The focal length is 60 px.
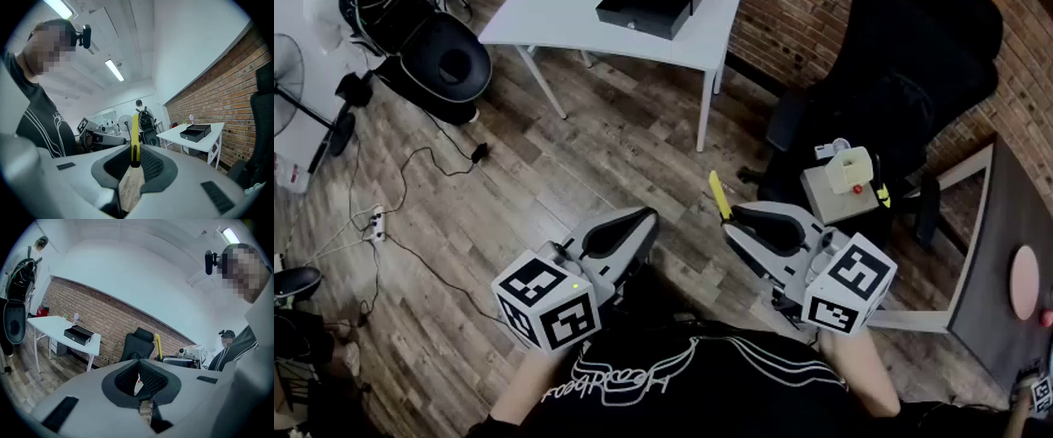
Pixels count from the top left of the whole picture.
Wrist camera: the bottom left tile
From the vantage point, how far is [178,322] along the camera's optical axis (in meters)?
1.150

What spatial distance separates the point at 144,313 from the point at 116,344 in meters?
0.736

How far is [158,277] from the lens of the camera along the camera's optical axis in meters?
1.074

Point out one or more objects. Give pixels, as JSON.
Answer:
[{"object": "knife", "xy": [157, 345]}]

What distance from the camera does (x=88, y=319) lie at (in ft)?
3.285

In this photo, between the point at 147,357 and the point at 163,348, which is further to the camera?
the point at 163,348

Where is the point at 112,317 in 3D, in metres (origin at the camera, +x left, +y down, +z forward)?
(0.438, -0.185, 1.074)

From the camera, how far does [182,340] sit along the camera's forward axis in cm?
133.6

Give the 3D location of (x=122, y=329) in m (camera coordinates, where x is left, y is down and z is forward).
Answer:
(0.260, 0.016, 1.108)

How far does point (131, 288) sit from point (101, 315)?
2.232ft

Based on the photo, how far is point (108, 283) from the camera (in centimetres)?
91.9

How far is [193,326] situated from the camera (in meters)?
1.221

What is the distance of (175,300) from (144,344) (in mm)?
1067

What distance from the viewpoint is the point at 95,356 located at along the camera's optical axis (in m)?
1.040

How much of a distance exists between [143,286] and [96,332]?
46.02 inches

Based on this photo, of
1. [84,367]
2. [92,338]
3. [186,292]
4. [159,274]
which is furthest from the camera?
[186,292]

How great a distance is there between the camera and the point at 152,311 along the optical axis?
41.79 inches

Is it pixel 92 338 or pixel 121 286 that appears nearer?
pixel 92 338
